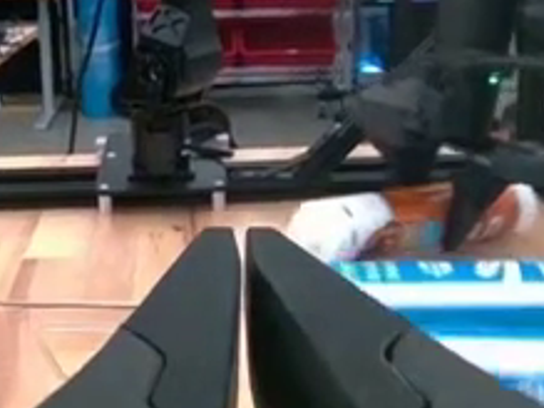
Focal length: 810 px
(1) Which is further into the scene, the spot at pixel x=371, y=230 or the spot at pixel x=117, y=13? Reply in plain English.
Solution: Comparing the spot at pixel x=371, y=230 with the spot at pixel x=117, y=13, the object at greater depth is the spot at pixel x=117, y=13.
(2) Please compare the spot at pixel x=530, y=110 and the spot at pixel x=55, y=242 and say which is nearer to the camera. Reply in plain English.
Solution: Between the spot at pixel x=530, y=110 and the spot at pixel x=55, y=242, the one that comes first in depth is the spot at pixel x=55, y=242.
(3) does the spot at pixel x=50, y=202 exceed 200 cm in distance from the camera
Reply YES or NO.
Solution: NO
(4) Let me know the depth of the spot at pixel x=75, y=16. Roughly is fine. Reply in plain English.
Solution: The spot at pixel x=75, y=16 is at a depth of 434 cm.
(5) Q: distance between the spot at pixel x=371, y=230 and the spot at pixel x=530, y=110? Roughly is fine. Reply in plain English.
Solution: Going straight from the spot at pixel x=371, y=230 to the spot at pixel x=530, y=110 covers 25 cm.
(6) I want to know how far the spot at pixel x=341, y=309 is from the camera. Roughly is fine. Reply in plain English.
Solution: The spot at pixel x=341, y=309 appears at a camera distance of 8 cm.
(7) What is the true 3D distance from the spot at pixel x=55, y=242 to the spot at pixel x=75, y=16? Roughly is fine. Reply in plain English.
Solution: The actual distance between the spot at pixel x=55, y=242 and the spot at pixel x=75, y=16 is close to 393 cm.
